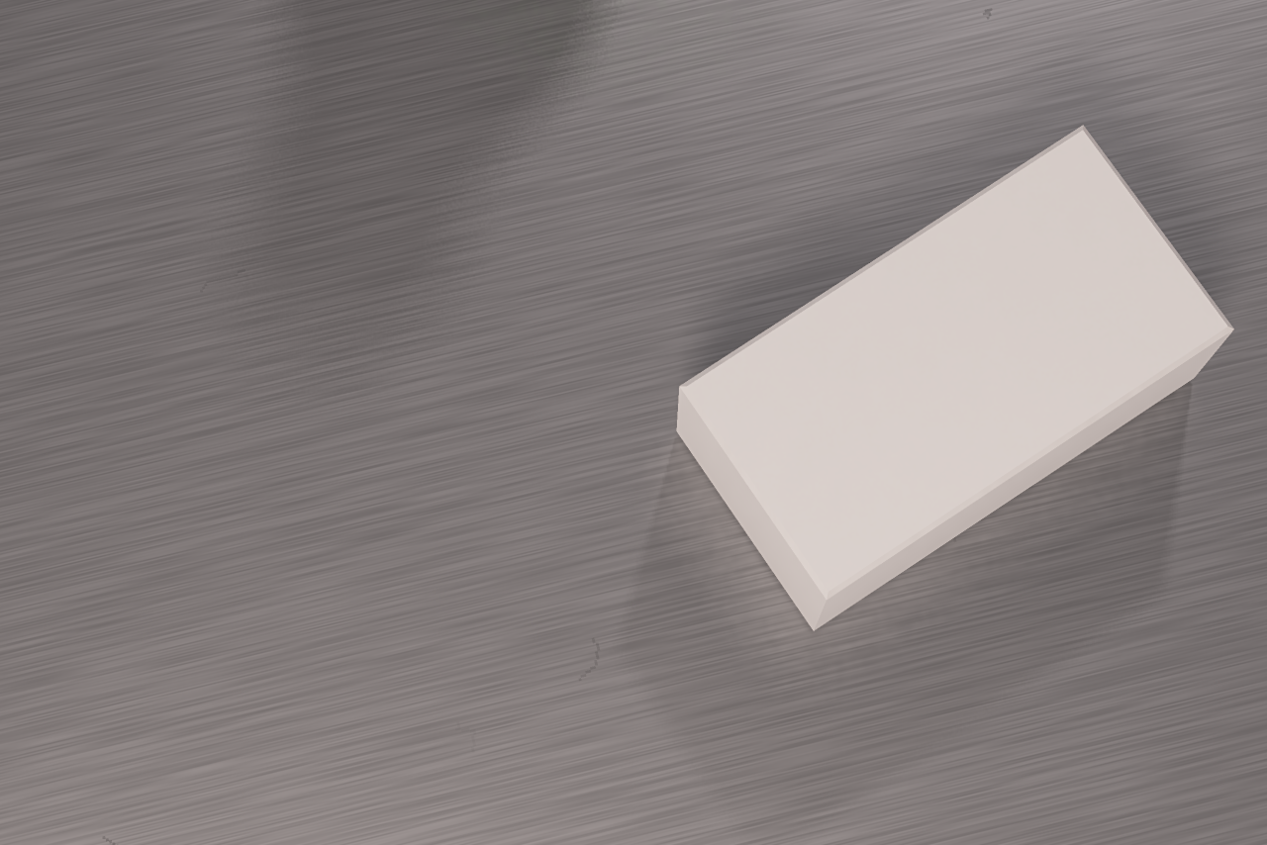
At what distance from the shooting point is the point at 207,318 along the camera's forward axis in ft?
1.449

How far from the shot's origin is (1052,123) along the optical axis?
449 mm

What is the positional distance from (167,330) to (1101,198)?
0.495 ft

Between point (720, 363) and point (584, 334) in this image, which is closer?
point (720, 363)

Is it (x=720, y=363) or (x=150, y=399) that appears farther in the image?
(x=150, y=399)

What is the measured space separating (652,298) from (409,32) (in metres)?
0.061

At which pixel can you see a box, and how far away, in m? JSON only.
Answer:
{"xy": [948, 376], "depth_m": 0.406}

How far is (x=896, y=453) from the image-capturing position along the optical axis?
404 mm

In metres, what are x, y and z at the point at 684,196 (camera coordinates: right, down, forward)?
(0.008, -0.037, 0.446)

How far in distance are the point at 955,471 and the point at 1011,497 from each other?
0.099 ft

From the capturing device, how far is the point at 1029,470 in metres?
0.411

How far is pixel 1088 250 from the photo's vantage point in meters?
0.411

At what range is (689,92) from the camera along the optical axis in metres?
0.450

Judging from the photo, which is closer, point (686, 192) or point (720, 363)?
point (720, 363)

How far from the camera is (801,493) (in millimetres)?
402

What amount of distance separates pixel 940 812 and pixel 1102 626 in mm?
39

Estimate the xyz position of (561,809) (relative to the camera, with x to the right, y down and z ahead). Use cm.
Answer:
(-1.1, 6.0, 42.4)

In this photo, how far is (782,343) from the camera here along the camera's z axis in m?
0.407
